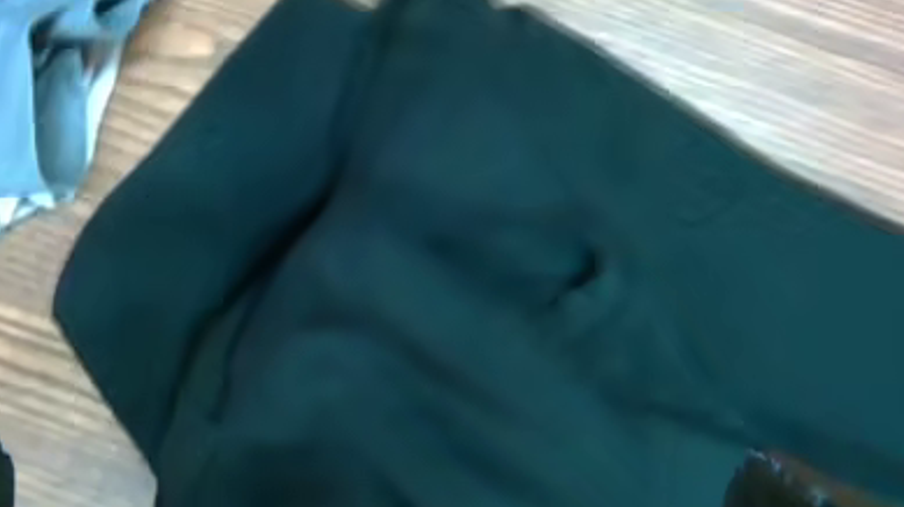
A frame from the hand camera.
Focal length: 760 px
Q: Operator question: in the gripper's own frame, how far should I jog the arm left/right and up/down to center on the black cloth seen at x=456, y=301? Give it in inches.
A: 1.3 right / 3.4 down
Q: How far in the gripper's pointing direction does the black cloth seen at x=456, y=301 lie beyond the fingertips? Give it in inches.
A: 6.8
